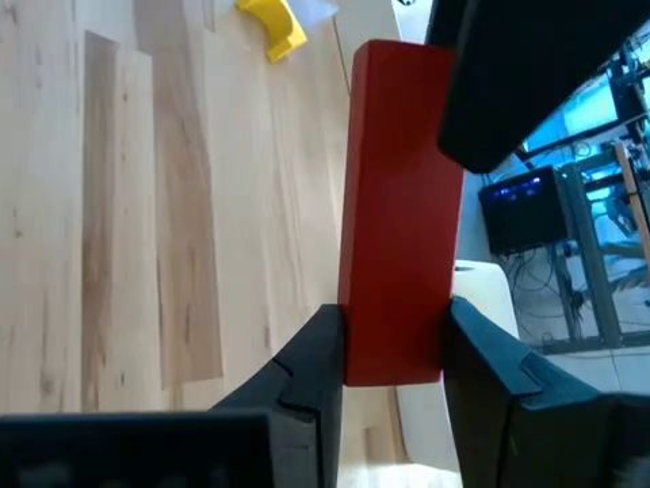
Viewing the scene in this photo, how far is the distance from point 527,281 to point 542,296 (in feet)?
0.470

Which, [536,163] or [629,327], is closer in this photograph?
[629,327]

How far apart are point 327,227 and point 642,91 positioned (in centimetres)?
363.5

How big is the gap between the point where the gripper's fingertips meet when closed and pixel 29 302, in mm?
211

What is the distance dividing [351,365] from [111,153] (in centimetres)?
25.0

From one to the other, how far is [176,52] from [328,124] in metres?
0.169

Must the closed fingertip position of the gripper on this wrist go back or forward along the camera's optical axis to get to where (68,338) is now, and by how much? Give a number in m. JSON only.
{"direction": "forward", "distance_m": 0.134}

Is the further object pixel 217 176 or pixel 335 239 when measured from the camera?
pixel 335 239

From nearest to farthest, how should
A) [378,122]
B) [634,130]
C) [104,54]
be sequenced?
[378,122] < [104,54] < [634,130]

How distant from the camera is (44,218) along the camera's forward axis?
0.248 meters

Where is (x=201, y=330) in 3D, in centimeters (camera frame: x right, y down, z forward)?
(-8.3, 5.8, 30.0)

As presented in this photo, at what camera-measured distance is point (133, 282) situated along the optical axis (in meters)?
0.275

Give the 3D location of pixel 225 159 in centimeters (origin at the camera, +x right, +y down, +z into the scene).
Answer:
(-7.8, -6.7, 35.0)

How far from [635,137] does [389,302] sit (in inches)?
147.40

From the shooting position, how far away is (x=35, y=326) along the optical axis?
0.766 feet

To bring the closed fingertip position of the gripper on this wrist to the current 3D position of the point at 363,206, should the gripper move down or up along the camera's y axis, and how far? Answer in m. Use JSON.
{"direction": "up", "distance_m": 0.027}

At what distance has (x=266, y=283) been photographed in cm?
35.0

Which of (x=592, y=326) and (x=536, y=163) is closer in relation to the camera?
(x=592, y=326)

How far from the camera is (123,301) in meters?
0.269

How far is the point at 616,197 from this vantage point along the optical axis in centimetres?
281.6

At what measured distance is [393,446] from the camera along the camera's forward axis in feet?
1.352

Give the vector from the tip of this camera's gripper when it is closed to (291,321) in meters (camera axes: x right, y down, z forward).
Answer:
(-0.042, 0.045, 0.251)

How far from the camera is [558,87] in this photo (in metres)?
0.068

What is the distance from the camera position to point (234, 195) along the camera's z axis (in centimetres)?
34.8

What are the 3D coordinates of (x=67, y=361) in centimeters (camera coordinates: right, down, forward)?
(-13.7, 6.3, 23.9)

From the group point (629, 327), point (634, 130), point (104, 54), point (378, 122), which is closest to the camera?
point (378, 122)
